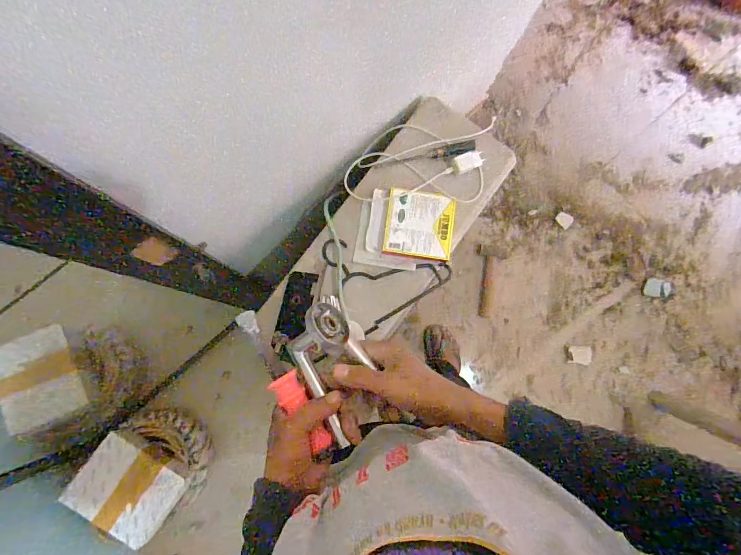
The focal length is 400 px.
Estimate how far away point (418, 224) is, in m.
0.806
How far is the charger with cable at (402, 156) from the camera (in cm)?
85.7
